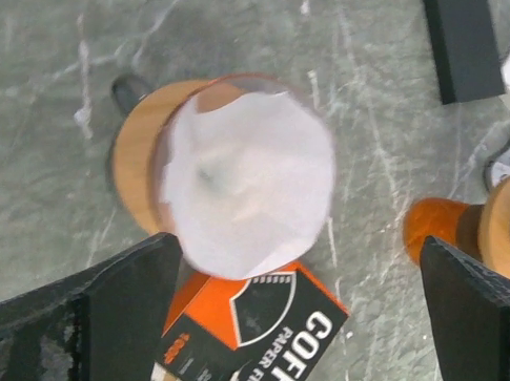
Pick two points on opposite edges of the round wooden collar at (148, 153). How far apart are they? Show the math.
Real span ≈ 9.1 cm
Opposite edges: (129, 213), (171, 84)
Span in the image = √((171 - 129)² + (213 - 84)²) = 136 px
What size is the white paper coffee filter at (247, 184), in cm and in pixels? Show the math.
Real span ≈ 10.1 cm
Opposite edges: (247, 93), (247, 277)
Span in the image = 277 - 93 = 184 px
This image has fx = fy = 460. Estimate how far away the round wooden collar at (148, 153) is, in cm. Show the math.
Distance from the camera = focal length × real span / span in the image = 460 × 9.1 / 136 = 30.8 cm
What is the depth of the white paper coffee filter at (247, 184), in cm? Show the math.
Distance from the camera = focal length × real span / span in the image = 460 × 10.1 / 184 = 25.2 cm
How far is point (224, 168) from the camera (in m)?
0.243
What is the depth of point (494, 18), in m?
0.648
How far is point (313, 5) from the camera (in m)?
0.495
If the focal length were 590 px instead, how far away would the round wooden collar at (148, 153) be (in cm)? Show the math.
Distance from the camera = focal length × real span / span in the image = 590 × 9.1 / 136 = 39.5 cm
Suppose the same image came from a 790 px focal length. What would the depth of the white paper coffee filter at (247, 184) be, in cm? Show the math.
Distance from the camera = focal length × real span / span in the image = 790 × 10.1 / 184 = 43.4 cm
